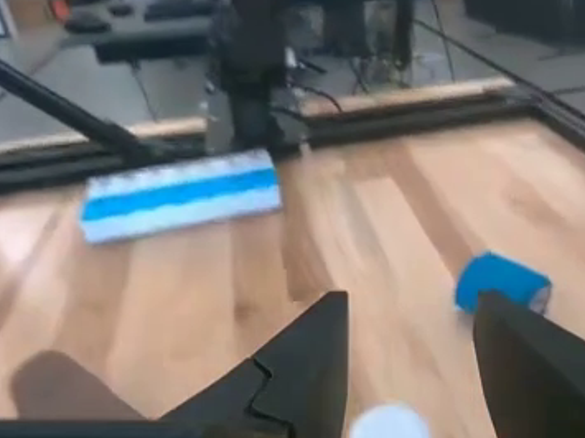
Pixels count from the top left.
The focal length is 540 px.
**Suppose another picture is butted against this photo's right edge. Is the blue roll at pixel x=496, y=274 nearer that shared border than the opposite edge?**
Yes.

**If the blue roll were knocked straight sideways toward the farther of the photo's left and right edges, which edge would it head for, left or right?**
Left.

